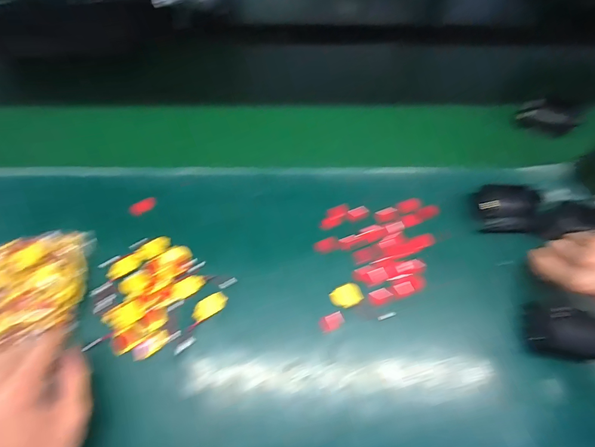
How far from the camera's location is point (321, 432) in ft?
1.068

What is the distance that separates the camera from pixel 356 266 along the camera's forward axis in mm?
398

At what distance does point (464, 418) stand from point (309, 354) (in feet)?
0.520

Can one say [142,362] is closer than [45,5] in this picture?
Yes

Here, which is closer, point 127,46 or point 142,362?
point 142,362

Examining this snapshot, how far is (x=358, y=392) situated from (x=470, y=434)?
4.34 inches

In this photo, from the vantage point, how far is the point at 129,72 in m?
0.741

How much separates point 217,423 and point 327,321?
5.54 inches

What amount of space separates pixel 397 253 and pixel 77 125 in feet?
2.020

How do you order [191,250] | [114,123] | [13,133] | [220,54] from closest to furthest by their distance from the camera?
[191,250]
[13,133]
[114,123]
[220,54]

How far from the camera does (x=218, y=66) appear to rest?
31.67 inches

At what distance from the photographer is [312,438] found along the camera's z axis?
1.063 ft

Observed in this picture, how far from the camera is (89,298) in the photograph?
1.201 feet

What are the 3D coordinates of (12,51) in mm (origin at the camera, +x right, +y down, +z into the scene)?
(-500, -302, 619)

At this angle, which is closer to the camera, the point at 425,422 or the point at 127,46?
the point at 425,422

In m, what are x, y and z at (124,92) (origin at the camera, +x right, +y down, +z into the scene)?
(-0.368, -0.279, 0.751)

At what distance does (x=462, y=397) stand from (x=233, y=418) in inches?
8.84

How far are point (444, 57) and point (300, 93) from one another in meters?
0.329

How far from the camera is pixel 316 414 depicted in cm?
33.1

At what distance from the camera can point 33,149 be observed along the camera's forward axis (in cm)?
60.1

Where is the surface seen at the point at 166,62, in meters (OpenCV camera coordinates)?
(-0.283, -0.349, 0.764)

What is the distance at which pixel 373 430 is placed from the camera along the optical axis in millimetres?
324

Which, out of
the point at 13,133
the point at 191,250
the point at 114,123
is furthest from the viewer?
the point at 114,123
